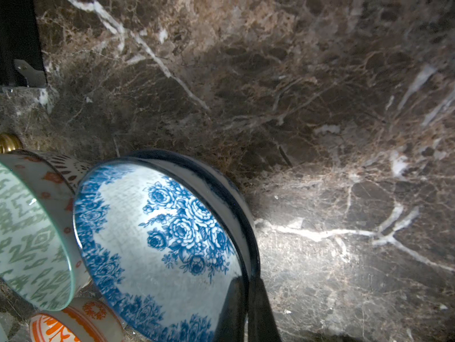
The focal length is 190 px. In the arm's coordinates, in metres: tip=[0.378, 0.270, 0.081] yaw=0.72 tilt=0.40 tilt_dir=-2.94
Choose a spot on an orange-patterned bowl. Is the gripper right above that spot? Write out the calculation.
Orange-patterned bowl: pixel (86, 322)
Spot straight below the gripper: (273, 220)
Gap right in the image ≈ -0.182 m
Gap up in the image ≈ -0.120 m
Image right, in the arm's axes = (cos(yaw), sin(yaw)) = (cos(0.72), sin(0.72)) = (0.752, 0.659)
Image up, in the arm's axes = (-sin(yaw), cos(yaw)) = (-0.659, 0.752)
Move = gap right · image right + gap up · image up = -0.182 · (0.752, 0.659) + (-0.120) · (-0.659, 0.752) = (-0.058, -0.210) m
New position = tip + move = (0.378, 0.270) + (-0.058, -0.210) = (0.320, 0.060) m
Distance to move = √((-0.058)² + (-0.210)²) = 0.218 m
Lined up (within 0.02 m)? 0.218 ≥ 0.02, so no
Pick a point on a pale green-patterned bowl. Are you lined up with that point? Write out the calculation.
Pale green-patterned bowl: pixel (24, 233)
Spot straight below the gripper: (273, 220)
Gap right in the image ≈ -0.213 m
Gap up in the image ≈ -0.020 m
Image right, in the arm's axes = (cos(yaw), sin(yaw)) = (cos(0.72), sin(0.72)) = (0.752, 0.659)
Image up, in the arm's axes = (-sin(yaw), cos(yaw)) = (-0.659, 0.752)
Move = gap right · image right + gap up · image up = -0.213 · (0.752, 0.659) + (-0.020) · (-0.659, 0.752) = (-0.147, -0.155) m
New position = tip + move = (0.378, 0.270) + (-0.147, -0.155) = (0.231, 0.115) m
Distance to move = √((-0.147)² + (-0.155)²) = 0.214 m
Lined up (within 0.02 m)? 0.214 ≥ 0.02, so no
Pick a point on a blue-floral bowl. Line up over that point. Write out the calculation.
Blue-floral bowl: pixel (154, 220)
Spot straight below the gripper: (273, 220)
Gap right in the image ≈ -0.088 m
Gap up in the image ≈ 0.001 m
Image right, in the arm's axes = (cos(yaw), sin(yaw)) = (cos(0.72), sin(0.72)) = (0.752, 0.659)
Image up, in the arm's axes = (-sin(yaw), cos(yaw)) = (-0.659, 0.752)
Move = gap right · image right + gap up · image up = -0.088 · (0.752, 0.659) + 0.001 · (-0.659, 0.752) = (-0.067, -0.057) m
New position = tip + move = (0.378, 0.270) + (-0.067, -0.057) = (0.311, 0.213) m
Distance to move = √((-0.067)² + (-0.057)²) = 0.088 m
Lined up before moving (within 0.02 m)? 0.088 ≥ 0.02, so no
